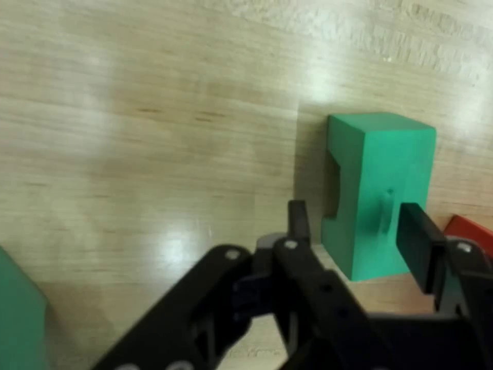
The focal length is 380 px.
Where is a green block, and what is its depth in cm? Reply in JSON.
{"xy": [380, 144], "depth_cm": 15.6}
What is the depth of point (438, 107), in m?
0.206
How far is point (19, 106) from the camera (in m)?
0.145
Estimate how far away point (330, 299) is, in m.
0.091
